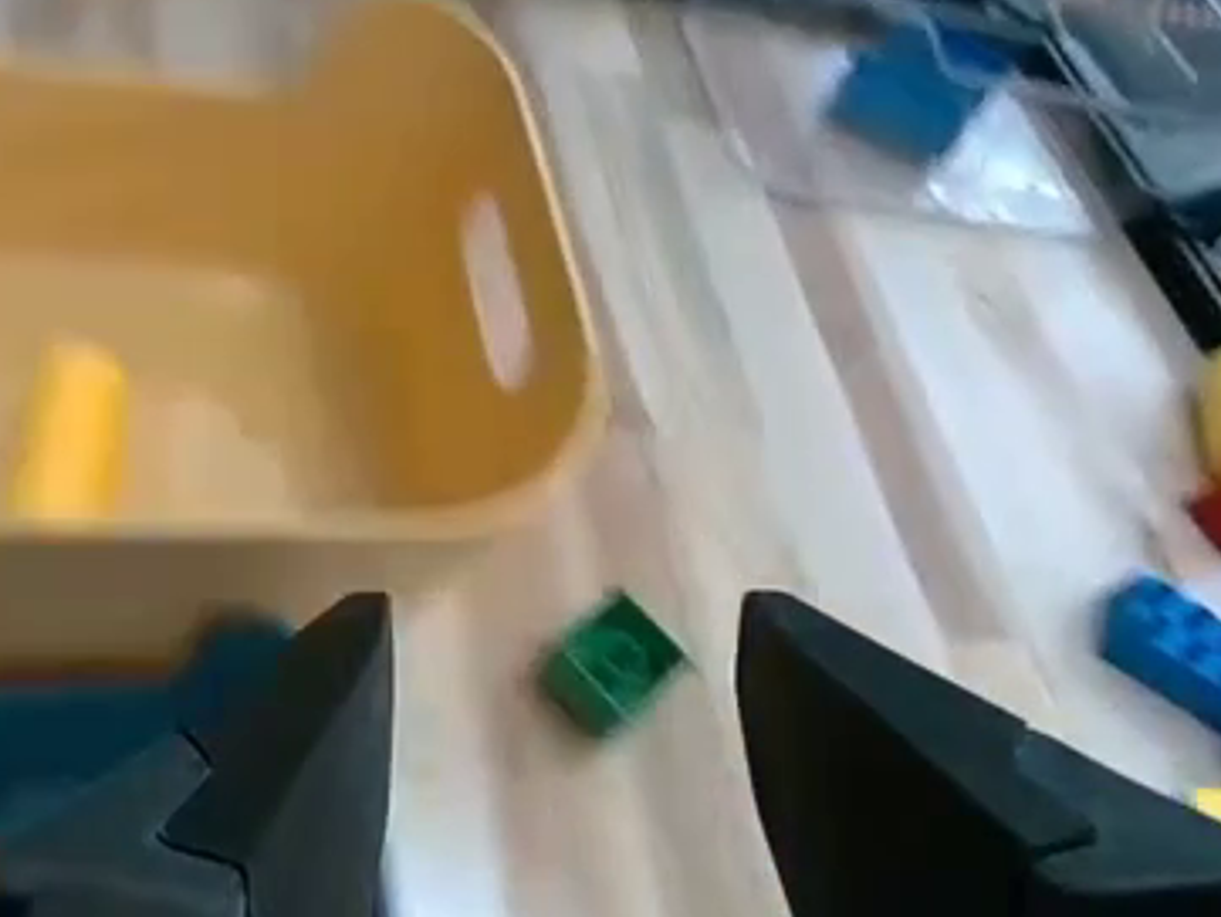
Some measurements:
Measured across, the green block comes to four centimetres.
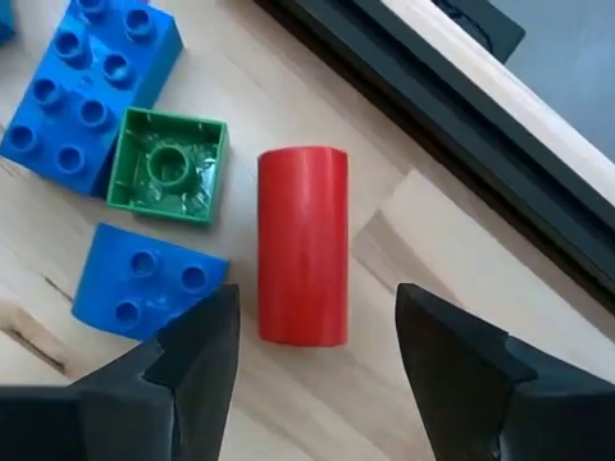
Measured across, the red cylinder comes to three centimetres.
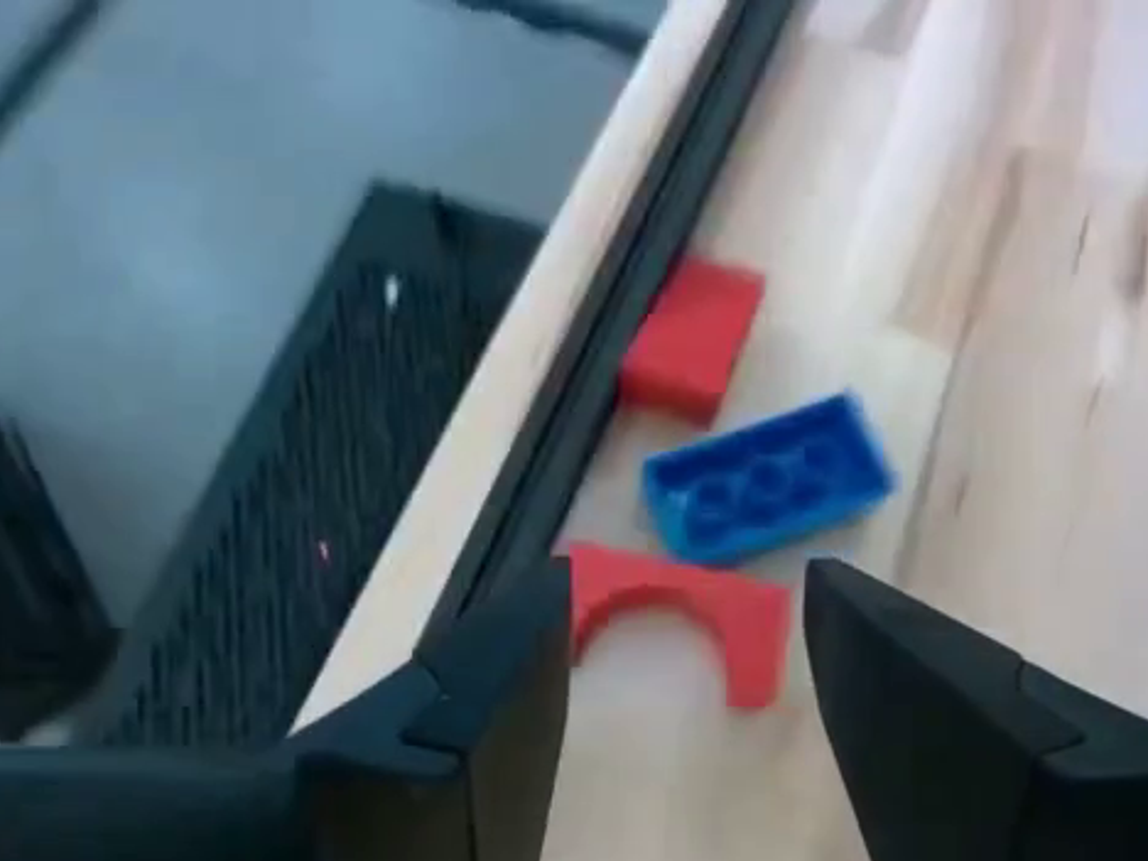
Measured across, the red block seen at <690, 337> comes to three centimetres.
